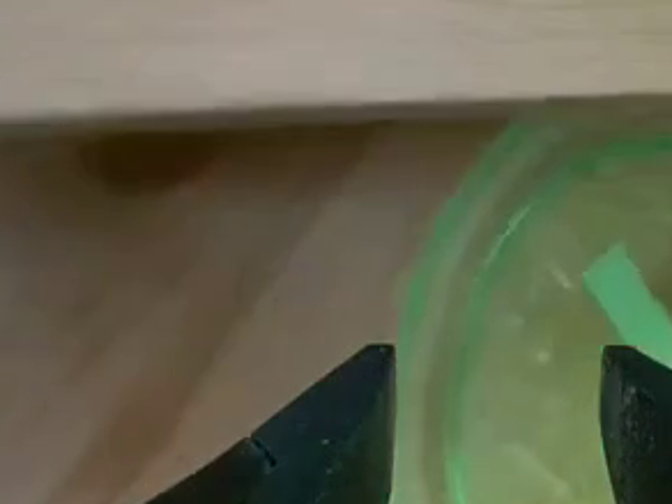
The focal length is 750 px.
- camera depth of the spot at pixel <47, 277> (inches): 5.5
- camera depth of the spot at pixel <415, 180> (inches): 6.1
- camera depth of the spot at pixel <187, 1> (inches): 3.9
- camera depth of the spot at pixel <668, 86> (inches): 4.8
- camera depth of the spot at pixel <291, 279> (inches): 5.9
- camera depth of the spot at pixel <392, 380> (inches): 3.9
